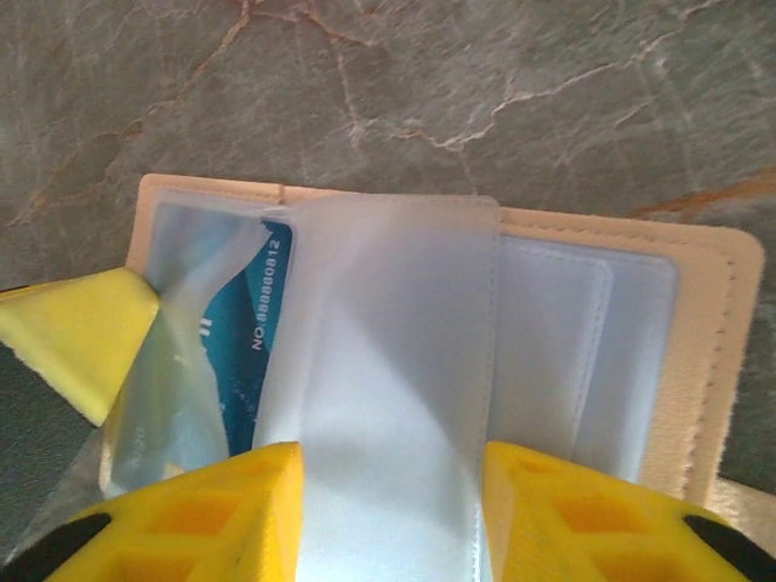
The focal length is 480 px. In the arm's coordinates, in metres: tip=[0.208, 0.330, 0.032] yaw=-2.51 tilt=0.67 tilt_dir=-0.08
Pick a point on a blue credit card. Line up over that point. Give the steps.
Blue credit card: at (240, 318)
Where the gripper would land: (412, 453)
Error right in the image ≈ -0.048 m
Error up in the image ≈ 0.026 m
Image right, in the arm's axes = (cos(yaw), sin(yaw)) = (cos(-2.51), sin(-2.51)) = (-0.807, -0.590)
Image up, in the arm's axes = (-sin(yaw), cos(yaw)) = (0.590, -0.807)
Move = error right × image right + error up × image up = -0.048 × (-0.807, -0.590) + 0.026 × (0.590, -0.807) = (0.054, 0.007) m
Target = tip + move = (0.208, 0.330) + (0.054, 0.007) = (0.262, 0.337) m
Distance to move = √(0.054² + 0.007²) = 0.054 m
Lined up before the move (within 0.02 m)? 0.054 ≥ 0.02, so no
